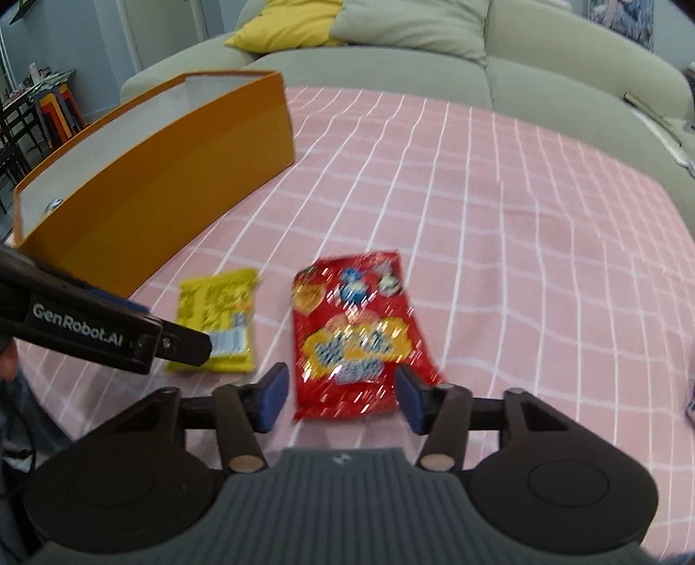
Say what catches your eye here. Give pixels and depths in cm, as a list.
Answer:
- yellow cushion [282, 26]: 74.5 cm
- orange box [173, 173]: 24.0 cm
- red packet [356, 330]: 19.5 cm
- grey-green sofa [542, 65]: 74.6 cm

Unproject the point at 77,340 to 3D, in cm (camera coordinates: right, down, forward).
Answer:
(-9.1, 1.6, 8.2)

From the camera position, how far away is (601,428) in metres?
0.163

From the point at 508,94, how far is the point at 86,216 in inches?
28.91

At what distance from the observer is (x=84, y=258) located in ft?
0.658

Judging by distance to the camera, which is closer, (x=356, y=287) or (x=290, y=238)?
(x=356, y=287)

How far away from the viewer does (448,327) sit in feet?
0.717

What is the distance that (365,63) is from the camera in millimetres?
620

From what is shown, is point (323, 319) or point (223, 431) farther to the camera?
point (323, 319)

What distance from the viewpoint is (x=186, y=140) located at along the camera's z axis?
23.3cm

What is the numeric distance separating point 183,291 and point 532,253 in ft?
0.977

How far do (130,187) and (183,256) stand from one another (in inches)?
3.47

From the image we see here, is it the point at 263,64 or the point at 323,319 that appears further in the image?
the point at 263,64

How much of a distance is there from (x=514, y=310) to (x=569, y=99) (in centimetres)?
71.9

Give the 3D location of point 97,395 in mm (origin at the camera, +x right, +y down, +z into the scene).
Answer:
(-200, 82, 199)

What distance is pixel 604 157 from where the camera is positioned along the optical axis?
0.376 metres

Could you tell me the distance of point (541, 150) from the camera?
14.68 inches

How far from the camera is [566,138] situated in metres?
0.404
